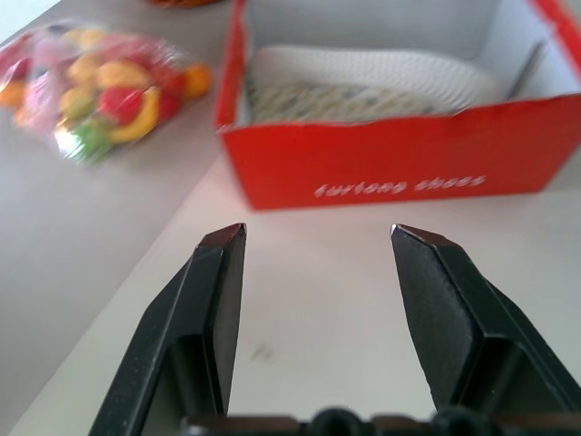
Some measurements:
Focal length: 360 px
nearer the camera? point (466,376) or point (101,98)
Comparing point (466,376) with point (101,98), the nearer to the camera is point (466,376).

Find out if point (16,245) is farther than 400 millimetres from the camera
No

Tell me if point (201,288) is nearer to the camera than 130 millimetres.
Yes

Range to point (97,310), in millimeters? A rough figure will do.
Point (97,310) appears at a camera distance of 233 millimetres.

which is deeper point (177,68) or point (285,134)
For point (177,68) versus point (285,134), the deeper object is point (177,68).

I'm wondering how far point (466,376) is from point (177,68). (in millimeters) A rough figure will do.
The distance from point (177,68) to point (466,376) is 306 millimetres.

